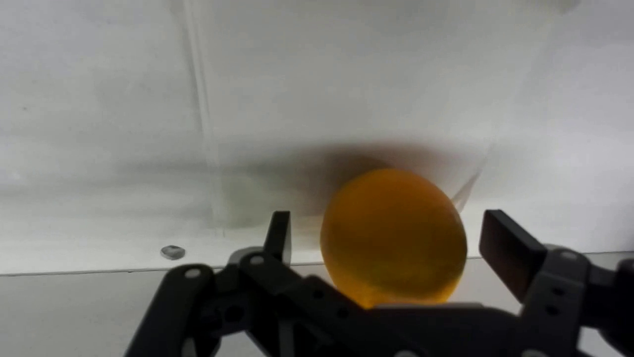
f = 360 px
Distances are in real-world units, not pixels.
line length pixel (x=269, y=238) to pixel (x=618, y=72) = 156 mm.
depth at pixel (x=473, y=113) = 155 mm.
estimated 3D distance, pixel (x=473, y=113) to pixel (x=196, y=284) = 127 mm.
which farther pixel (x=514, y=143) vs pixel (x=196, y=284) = Pixel (x=514, y=143).
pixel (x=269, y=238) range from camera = 131 mm.
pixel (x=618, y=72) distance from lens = 149 mm.
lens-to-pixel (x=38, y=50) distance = 120 mm.
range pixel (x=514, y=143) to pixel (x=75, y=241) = 219 mm.
